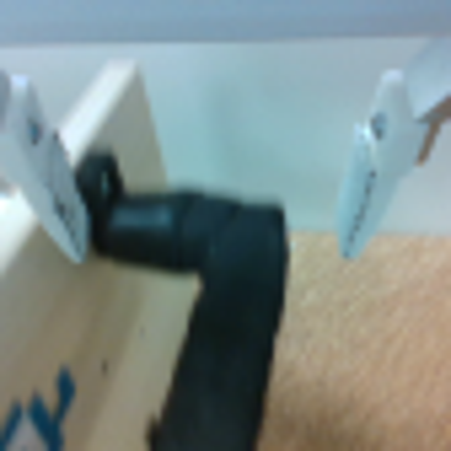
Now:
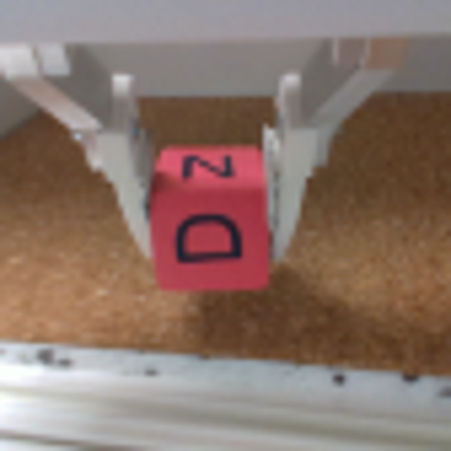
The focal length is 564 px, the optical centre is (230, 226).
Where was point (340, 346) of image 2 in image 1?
out of view
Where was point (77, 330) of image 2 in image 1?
out of view
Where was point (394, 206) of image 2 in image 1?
out of view
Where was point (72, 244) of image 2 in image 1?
out of view
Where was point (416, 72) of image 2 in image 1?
out of view
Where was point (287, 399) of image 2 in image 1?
out of view
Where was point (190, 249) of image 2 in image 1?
out of view
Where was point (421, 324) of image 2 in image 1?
out of view
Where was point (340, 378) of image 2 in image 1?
out of view
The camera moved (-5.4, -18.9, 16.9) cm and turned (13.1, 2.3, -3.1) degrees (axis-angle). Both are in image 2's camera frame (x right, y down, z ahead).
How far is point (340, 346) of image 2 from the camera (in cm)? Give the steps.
Match in image 1: out of view, so can't triangulate
Depth ≈ 18.9 cm
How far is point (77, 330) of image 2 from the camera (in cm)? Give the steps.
Match in image 1: out of view, so can't triangulate
Depth ≈ 20.6 cm
